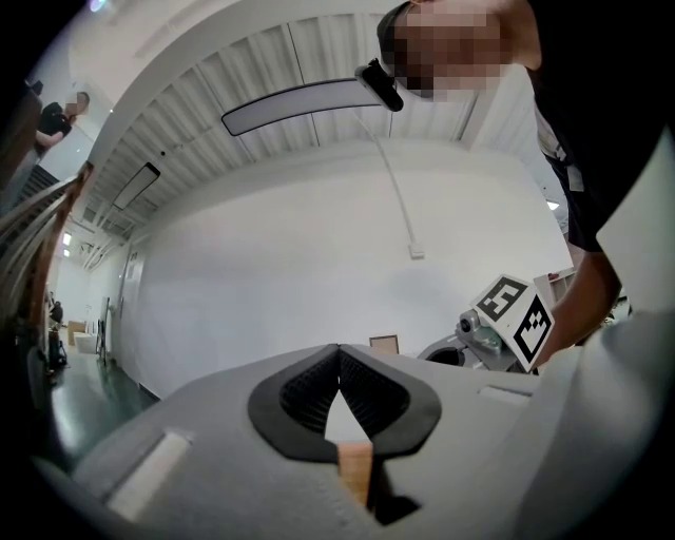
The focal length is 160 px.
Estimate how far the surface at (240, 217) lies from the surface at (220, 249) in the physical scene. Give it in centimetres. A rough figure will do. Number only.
34

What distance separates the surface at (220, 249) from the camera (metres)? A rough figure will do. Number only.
1.21

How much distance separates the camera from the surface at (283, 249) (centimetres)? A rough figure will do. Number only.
112

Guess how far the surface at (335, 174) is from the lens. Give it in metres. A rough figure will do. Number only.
1.31

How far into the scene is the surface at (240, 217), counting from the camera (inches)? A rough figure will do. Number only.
51

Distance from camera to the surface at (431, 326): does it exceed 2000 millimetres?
No

